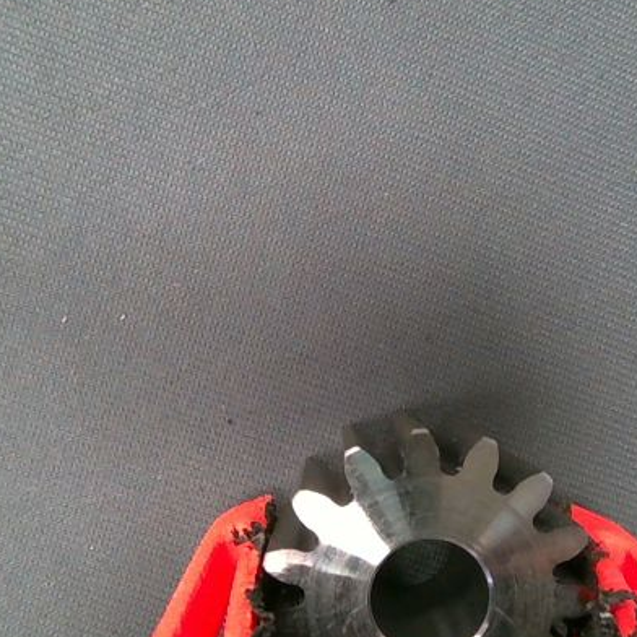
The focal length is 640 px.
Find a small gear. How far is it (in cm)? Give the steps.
Location: (429, 608)
Edges: (267, 554), (553, 623)
Apparent size = sqrt((553 - 267)^2 + (623 - 554)^2) = 294 px
Actual size ≈ 3.6 cm
Distance from the camera = focal length * actual size / apparent size = 640 * 3.6 / 294 = 7.8 cm
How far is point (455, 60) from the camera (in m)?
0.10
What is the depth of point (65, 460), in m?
0.10
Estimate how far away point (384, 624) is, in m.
0.08
